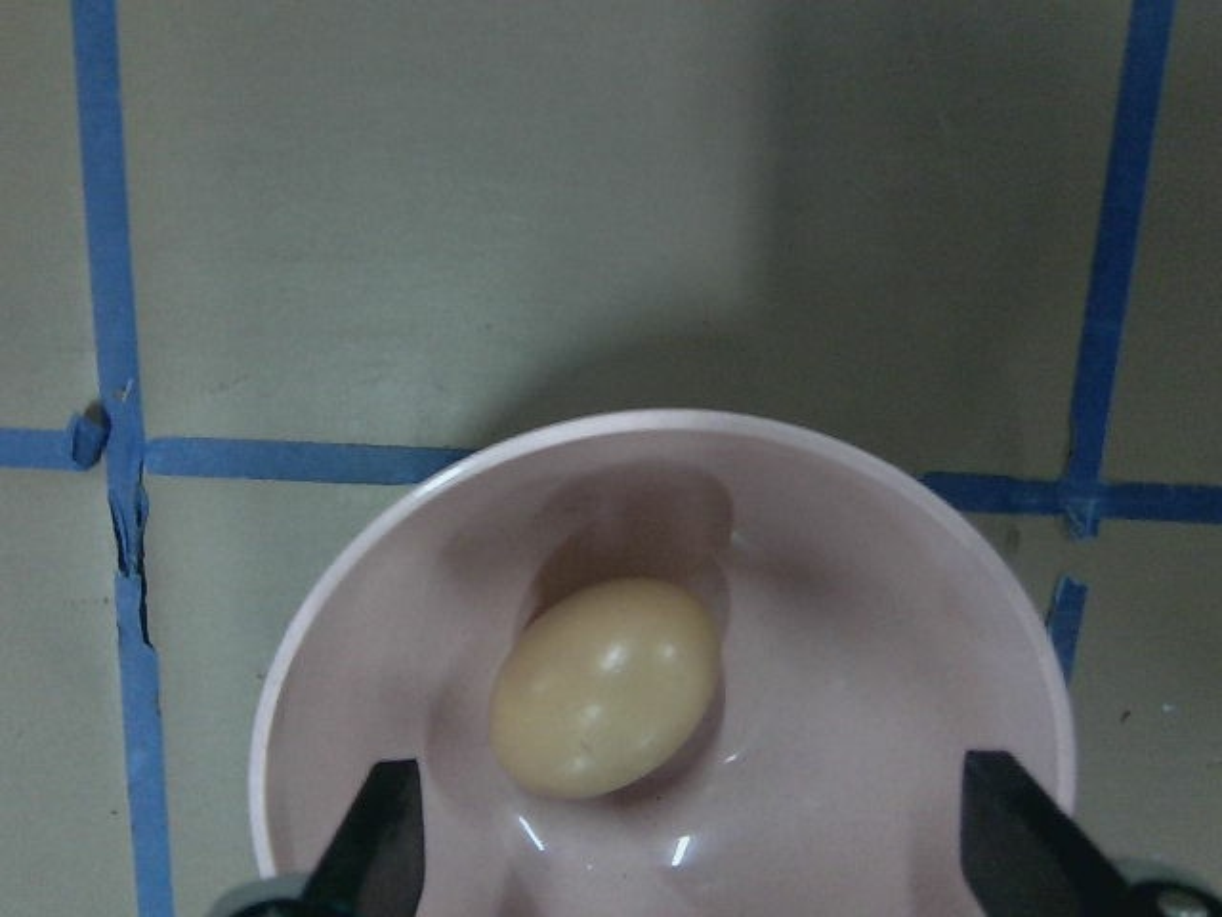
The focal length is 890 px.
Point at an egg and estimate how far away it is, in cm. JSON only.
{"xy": [604, 686], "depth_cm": 18.9}
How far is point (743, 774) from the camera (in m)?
0.224
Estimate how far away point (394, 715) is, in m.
0.200
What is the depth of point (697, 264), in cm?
20.8
